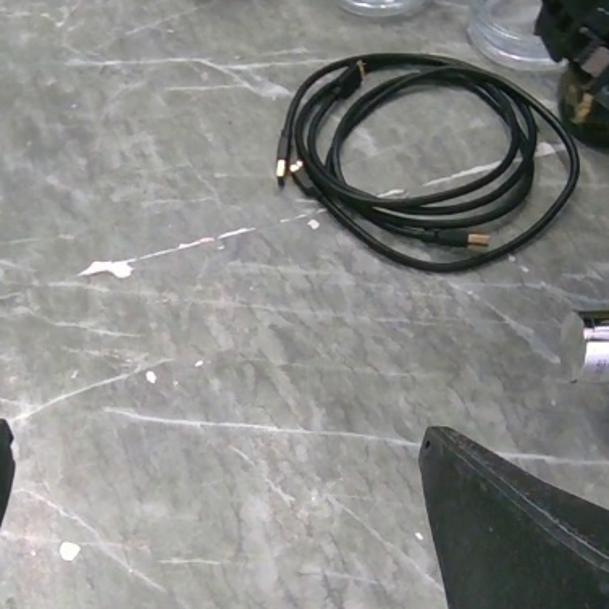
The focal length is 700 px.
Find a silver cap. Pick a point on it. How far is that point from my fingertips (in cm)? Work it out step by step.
Where the fingertips would meet: at (211, 443), depth: about 14.9 cm
Silver cap: at (600, 330), depth: about 30.5 cm
Ahead = object depth - fingertip depth = 30.5 - 14.9 = 15.6 cm
Right of the fingertips: about 16.4 cm
Down from the fingertips: about -3.0 cm
Total distance = sqrt(ahead^2 + right^2 + down^2) = sqrt(15.6^2 + 16.4^2 + (-3.0)^2) = 22.8 cm
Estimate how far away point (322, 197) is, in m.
0.45
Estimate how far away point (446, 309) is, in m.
0.41
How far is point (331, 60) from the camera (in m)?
0.51
